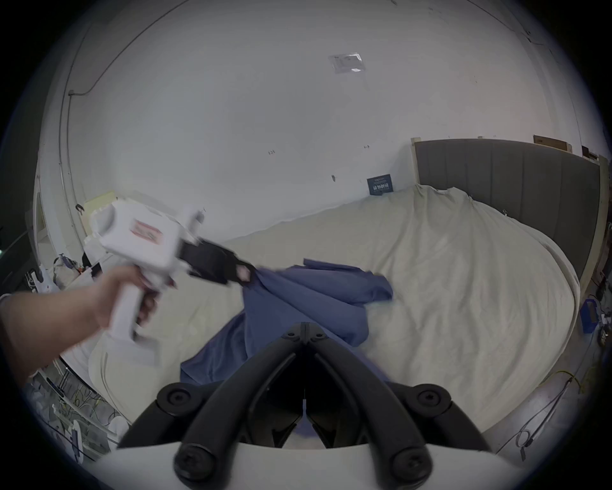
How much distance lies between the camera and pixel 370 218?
77.5 cm

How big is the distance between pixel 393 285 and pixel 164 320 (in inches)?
30.08

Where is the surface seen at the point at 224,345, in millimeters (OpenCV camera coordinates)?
(-189, 232, 351)

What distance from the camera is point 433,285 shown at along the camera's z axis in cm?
34.5

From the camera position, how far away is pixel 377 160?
3.541ft

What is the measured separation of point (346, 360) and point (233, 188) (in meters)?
1.29

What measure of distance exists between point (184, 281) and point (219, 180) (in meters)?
0.73

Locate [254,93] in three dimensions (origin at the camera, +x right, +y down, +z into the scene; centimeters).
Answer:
(-33.9, -99.5, 88.1)

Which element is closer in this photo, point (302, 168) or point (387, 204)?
point (387, 204)

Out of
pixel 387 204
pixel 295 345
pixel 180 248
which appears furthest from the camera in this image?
pixel 387 204

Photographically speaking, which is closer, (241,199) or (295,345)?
(295,345)

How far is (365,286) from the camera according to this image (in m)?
0.38

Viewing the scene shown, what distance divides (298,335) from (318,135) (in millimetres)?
1197

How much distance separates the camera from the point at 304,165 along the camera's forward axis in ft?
3.62

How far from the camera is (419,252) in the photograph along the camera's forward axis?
0.45 metres

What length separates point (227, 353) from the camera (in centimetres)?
33.4

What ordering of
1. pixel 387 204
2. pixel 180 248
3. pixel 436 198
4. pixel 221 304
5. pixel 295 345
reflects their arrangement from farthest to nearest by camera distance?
1. pixel 387 204
2. pixel 436 198
3. pixel 221 304
4. pixel 180 248
5. pixel 295 345

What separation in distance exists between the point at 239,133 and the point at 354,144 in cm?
76.7

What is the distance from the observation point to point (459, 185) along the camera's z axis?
62.6 centimetres

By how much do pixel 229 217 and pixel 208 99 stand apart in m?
0.90

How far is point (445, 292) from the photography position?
12.46 inches

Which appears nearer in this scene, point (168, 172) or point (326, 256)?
point (326, 256)

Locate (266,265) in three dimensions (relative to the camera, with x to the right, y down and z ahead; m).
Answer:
(-0.150, 0.077, 0.671)
